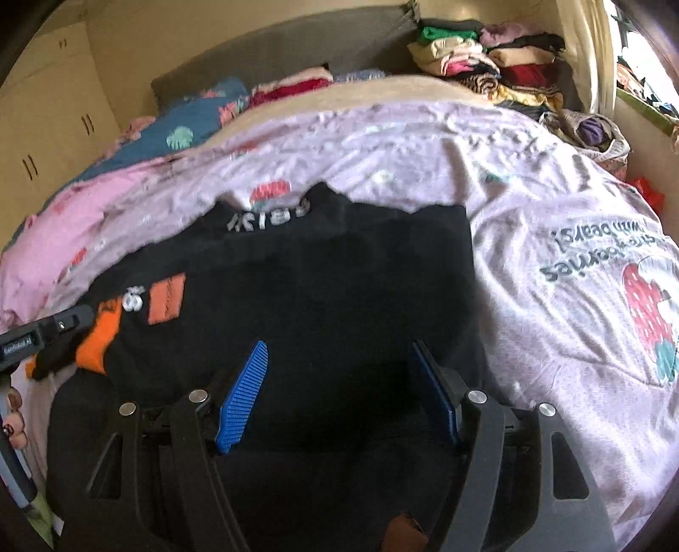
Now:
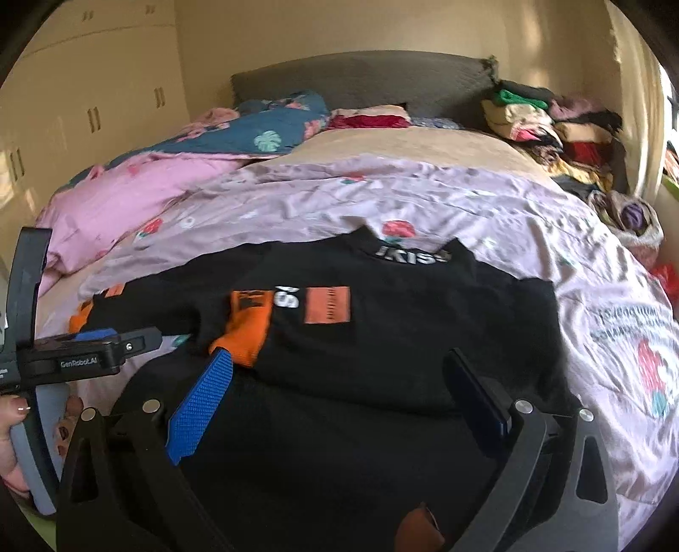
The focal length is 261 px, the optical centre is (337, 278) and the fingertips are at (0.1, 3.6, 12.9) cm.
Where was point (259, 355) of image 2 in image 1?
[104, 363]
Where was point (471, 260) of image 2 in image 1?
[341, 203]
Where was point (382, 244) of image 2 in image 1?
[235, 214]
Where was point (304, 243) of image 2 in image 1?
[172, 236]
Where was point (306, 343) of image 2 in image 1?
[145, 345]
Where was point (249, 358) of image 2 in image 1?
[102, 367]
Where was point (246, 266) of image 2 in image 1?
[121, 275]
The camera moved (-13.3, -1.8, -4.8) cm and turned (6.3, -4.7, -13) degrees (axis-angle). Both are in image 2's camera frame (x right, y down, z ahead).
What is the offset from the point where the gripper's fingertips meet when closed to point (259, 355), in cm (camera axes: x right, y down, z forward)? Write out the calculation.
Match in image 1: (104, 363)
Lens distortion: too large to triangulate
Depth by eye ≈ 20.9 cm
Right of the camera ≈ -6.6 cm
Down from the camera ≈ 6.5 cm
Offset = (right, down, depth) - fingertips = (-6.6, 6.5, 20.9) - (0.1, 3.6, 12.9) = (-6.7, 2.9, 8.0) cm
Would closing now pinch that exact spot? no
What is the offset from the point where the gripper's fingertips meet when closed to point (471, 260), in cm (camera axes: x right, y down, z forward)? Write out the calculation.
Match in image 1: (341, 203)
Lens distortion: too large to triangulate
Depth by eye ≈ 29.4 cm
Right of the camera ≈ 16.7 cm
Down from the camera ≈ -2.3 cm
Offset = (right, down, depth) - fingertips = (16.7, -2.3, 29.4) - (0.1, 3.6, 12.9) = (16.6, -5.9, 16.5) cm
Would closing now pinch that exact spot? no
